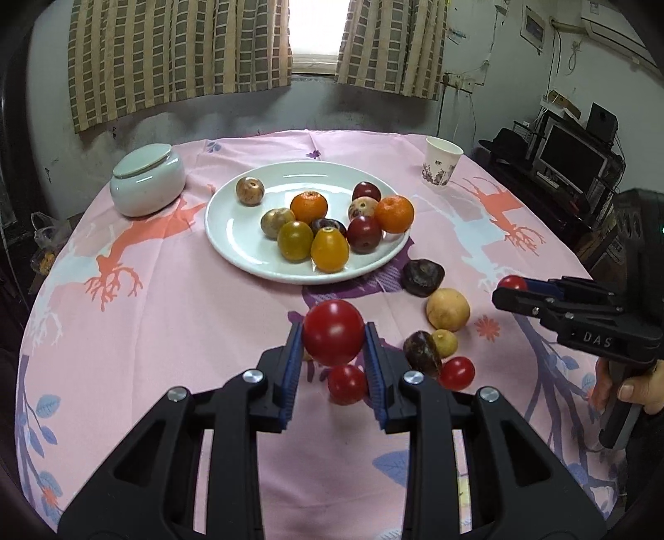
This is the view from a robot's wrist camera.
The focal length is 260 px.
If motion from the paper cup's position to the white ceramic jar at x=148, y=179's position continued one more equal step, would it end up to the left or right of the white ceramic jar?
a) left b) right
a
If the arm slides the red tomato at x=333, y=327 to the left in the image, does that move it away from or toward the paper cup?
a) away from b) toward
a
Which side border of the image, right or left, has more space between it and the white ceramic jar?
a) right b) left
a
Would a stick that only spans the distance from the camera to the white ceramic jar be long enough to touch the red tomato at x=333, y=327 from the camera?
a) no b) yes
b
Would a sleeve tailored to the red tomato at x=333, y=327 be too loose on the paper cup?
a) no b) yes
a
